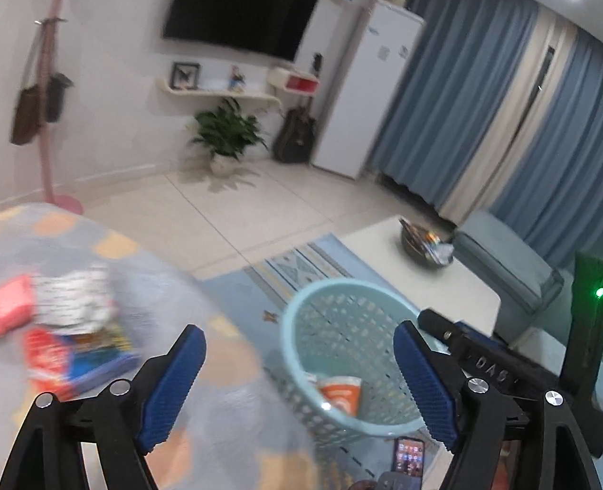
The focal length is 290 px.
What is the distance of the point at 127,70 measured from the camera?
3.802ft

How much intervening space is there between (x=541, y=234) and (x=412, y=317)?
238.6 cm

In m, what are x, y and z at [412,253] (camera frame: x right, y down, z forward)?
(0.428, 0.032, 1.072)

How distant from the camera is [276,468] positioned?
157 millimetres

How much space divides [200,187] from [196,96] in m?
0.597

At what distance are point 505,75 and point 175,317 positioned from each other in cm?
277.3

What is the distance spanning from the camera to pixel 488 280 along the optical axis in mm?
1418

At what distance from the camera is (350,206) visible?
7.364ft

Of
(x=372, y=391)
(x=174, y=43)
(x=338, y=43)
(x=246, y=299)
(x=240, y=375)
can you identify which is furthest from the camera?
(x=338, y=43)

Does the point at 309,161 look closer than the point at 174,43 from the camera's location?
No

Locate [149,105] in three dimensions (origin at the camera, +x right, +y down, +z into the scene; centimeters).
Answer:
(-88.4, -82.0, 140.2)

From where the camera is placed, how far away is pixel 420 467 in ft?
1.442

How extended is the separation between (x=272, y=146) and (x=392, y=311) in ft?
7.173

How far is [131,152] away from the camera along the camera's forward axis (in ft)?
4.917

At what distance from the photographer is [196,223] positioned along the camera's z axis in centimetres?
147.9

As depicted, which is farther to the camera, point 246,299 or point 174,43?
point 174,43

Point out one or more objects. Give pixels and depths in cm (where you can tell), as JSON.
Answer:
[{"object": "orange snack packet", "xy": [341, 393], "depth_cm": 47.5}, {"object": "patterned tablecloth", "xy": [205, 460], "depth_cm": 14.6}, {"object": "stand", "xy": [386, 489], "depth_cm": 34.4}, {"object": "light blue perforated basket", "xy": [300, 317]}, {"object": "teal sofa", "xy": [505, 259], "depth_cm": 141.9}]

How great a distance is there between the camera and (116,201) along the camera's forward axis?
1.387m
